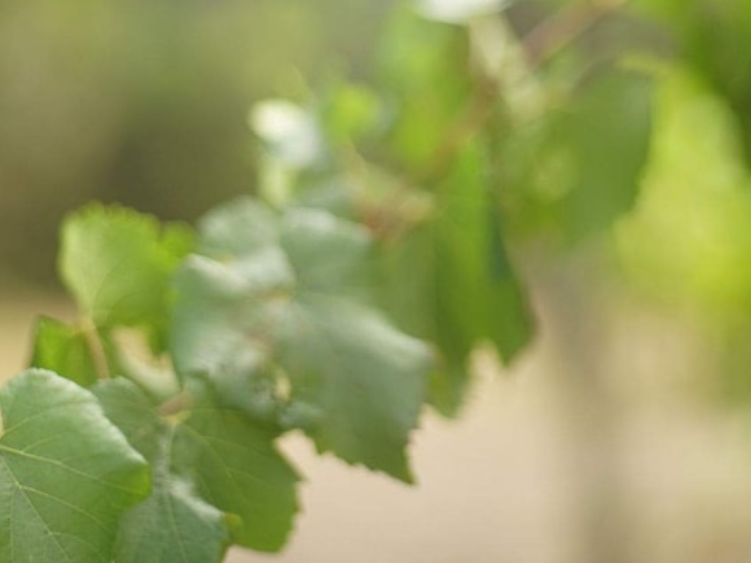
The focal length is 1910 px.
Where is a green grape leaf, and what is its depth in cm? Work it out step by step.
Position in the image: (302, 331)
Endpoints: (206, 223), (407, 477)
Size in pixels = √((407 − 206)² + (477 − 223)²) = 324 px
Actual size ≈ 9.3 cm
Depth = focal length × actual size ÷ size in pixels = 1910 × 9.3 ÷ 324 = 54.8 cm
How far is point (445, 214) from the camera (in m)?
0.678
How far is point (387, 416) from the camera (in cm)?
53.9
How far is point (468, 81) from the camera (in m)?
0.732
